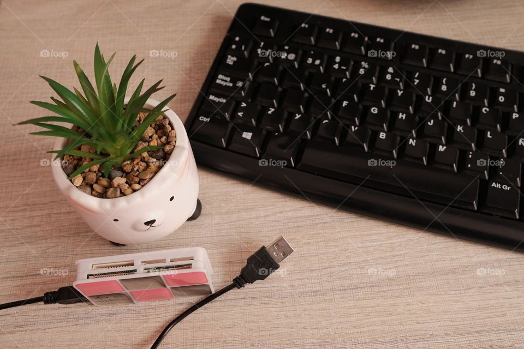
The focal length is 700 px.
Jaw opening for the succulent plant?
around 8.5 centimeters

How far does the black key cap at (x=391, y=175) extend at its longest?
around 11.1 centimeters

need width of the ctrl key at (x=211, y=130)
around 2.5 centimeters

What's the bear face planter at (x=146, y=201)'s width?
around 8.0 centimeters

Depth comparison between the ctrl key at (x=211, y=130) and the succulent plant: which is farther?
the ctrl key

Which is more close to camera, the bear face planter at (x=146, y=201) or the black key cap at (x=391, y=175)?
the bear face planter

